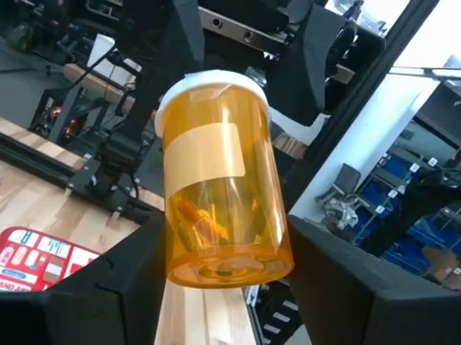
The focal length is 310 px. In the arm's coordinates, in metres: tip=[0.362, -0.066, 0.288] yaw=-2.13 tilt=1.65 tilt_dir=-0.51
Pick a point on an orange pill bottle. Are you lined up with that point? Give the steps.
Orange pill bottle: pixel (221, 187)
Going straight down, the gripper lands at: (228, 229)
Gap right in the picture ≈ -0.012 m
Gap up in the picture ≈ -0.012 m (measured parallel to the ground, though from here the point appears above the landing spot)
Picture right, in the arm's axes = (cos(yaw), sin(yaw)) = (cos(-2.13), sin(-2.13)) = (-0.531, -0.848)
Picture up, in the arm's axes = (-sin(yaw), cos(yaw)) = (0.848, -0.531)
Move = gap right * picture right + gap up * picture up = -0.012 * (-0.531, -0.848) + (-0.012) * (0.848, -0.531) = (-0.004, 0.017) m
Goal = tip + move = (0.362, -0.066) + (-0.004, 0.017) = (0.358, -0.049) m
Length of the move = sqrt((-0.004)^2 + 0.017^2) = 0.017 m
Lined up (within 0.02 m)? 0.017 < 0.02, so yes
